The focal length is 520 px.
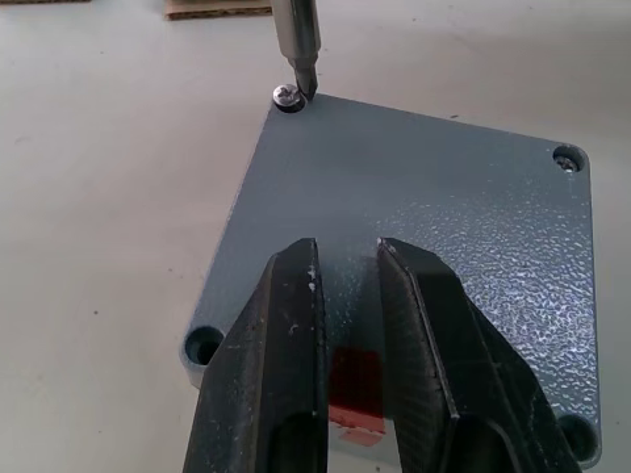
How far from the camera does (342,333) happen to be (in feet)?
0.32

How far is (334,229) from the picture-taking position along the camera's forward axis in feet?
0.35

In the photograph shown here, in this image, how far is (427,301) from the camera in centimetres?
7.4

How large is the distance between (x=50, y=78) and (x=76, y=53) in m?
0.02

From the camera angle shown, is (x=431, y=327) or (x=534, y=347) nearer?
(x=431, y=327)

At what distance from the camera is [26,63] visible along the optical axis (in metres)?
0.20

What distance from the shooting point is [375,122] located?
12.1cm

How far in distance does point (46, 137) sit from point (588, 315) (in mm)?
182

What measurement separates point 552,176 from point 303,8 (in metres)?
0.07

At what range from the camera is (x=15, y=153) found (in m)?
0.18

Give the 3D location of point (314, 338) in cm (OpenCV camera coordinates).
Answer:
(0.0, 1.3, 6.9)

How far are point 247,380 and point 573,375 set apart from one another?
0.07 m

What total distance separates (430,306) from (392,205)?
41 mm

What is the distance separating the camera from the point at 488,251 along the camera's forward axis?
0.357 feet

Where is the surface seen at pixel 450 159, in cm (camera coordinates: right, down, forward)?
(3.1, -1.7, 11.7)

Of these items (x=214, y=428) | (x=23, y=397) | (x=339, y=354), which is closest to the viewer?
(x=214, y=428)

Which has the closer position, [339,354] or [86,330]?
[339,354]

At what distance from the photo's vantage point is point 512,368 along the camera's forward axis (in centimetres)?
6.7

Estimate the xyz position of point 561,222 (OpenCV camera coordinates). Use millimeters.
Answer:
(53, -3, 112)

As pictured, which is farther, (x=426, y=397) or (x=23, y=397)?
(x=23, y=397)

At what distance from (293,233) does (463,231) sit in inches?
1.41

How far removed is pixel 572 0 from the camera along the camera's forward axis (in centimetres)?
24.3

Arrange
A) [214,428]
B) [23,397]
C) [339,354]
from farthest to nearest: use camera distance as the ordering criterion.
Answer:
[23,397], [339,354], [214,428]
